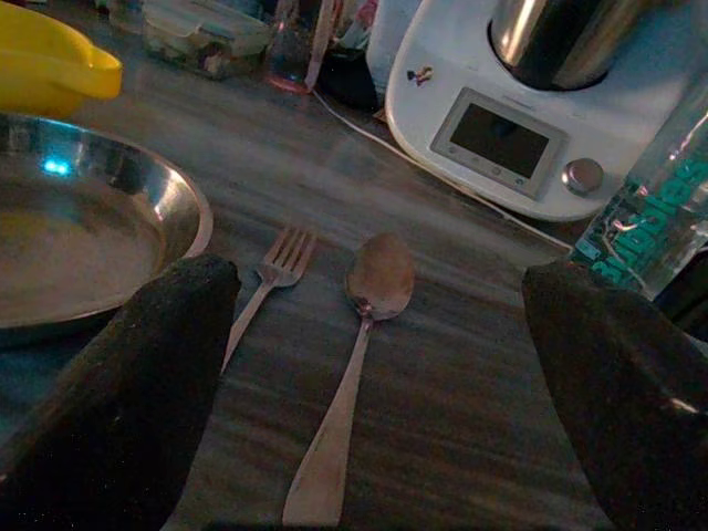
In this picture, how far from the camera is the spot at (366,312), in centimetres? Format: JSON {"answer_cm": 23.6}
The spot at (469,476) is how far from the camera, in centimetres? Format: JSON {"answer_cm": 17.9}
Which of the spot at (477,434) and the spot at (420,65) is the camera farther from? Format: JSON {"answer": "spot at (420,65)"}
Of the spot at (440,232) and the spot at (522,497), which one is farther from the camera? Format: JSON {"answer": "spot at (440,232)"}
